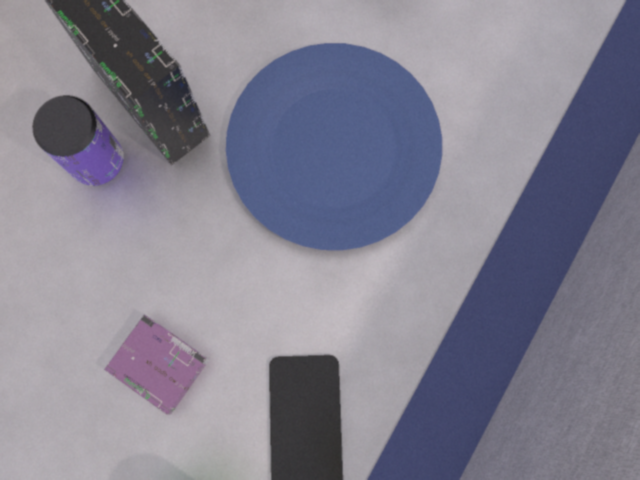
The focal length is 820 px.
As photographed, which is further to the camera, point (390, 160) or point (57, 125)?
point (390, 160)

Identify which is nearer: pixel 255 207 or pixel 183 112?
pixel 183 112

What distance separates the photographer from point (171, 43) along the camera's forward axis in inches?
38.64

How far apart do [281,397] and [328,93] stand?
35.5cm

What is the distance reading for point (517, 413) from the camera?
4.471 ft

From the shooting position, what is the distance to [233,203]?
94.2 centimetres

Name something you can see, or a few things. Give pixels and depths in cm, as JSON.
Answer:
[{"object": "box", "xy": [136, 71], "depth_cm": 75.7}]

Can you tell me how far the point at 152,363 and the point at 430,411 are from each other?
0.796 meters

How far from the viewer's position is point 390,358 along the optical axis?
0.906m

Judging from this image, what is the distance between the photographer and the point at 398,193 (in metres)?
0.932

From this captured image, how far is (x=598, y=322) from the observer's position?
118.2cm

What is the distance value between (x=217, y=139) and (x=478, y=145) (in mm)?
304

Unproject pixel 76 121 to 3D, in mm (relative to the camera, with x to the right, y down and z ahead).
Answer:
(-248, -121, 835)

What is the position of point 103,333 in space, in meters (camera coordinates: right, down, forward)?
(-0.241, 0.104, 0.914)

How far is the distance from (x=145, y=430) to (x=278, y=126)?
37.3cm

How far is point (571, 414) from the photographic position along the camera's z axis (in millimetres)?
1067

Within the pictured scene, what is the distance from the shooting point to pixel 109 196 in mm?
945

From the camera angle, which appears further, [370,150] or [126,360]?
[370,150]
